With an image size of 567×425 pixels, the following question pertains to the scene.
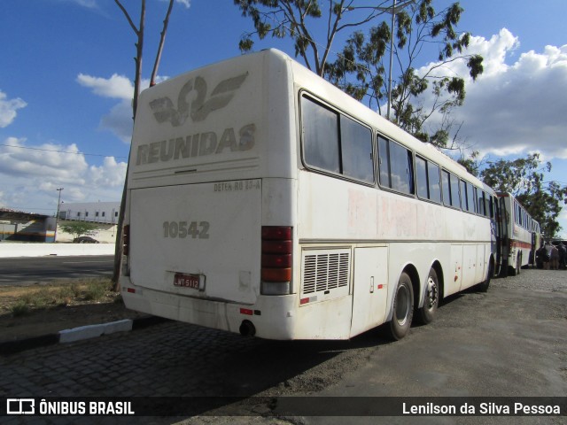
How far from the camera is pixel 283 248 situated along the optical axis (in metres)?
3.72

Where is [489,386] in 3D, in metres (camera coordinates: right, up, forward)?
(2.27, -1.92, 4.41)

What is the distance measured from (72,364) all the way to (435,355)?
464 centimetres

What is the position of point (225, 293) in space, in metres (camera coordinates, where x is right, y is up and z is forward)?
(-0.59, -0.82, 4.04)

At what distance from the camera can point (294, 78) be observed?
4.04 m

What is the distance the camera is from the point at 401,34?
20.1 metres

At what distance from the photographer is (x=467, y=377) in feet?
15.3

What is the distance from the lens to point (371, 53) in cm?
2028

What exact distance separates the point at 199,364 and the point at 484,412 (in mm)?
3141

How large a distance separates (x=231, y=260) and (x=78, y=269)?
56.0 feet

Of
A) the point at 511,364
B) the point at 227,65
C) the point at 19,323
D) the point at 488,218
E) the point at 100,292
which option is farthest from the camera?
the point at 488,218

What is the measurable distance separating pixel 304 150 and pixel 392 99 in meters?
19.4

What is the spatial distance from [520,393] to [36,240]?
7042 centimetres

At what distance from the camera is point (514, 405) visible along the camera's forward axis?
3.95 m

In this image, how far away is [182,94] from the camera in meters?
4.79

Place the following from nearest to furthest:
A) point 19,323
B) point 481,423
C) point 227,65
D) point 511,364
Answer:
point 481,423
point 227,65
point 511,364
point 19,323

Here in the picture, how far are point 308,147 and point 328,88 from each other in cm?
97

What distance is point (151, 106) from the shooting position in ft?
17.1

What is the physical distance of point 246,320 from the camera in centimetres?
385

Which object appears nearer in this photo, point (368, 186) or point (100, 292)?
point (368, 186)

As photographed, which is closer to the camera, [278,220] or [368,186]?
[278,220]

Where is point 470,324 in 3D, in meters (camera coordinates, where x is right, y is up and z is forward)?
(3.49, -2.09, 7.46)

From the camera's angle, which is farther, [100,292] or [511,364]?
[100,292]
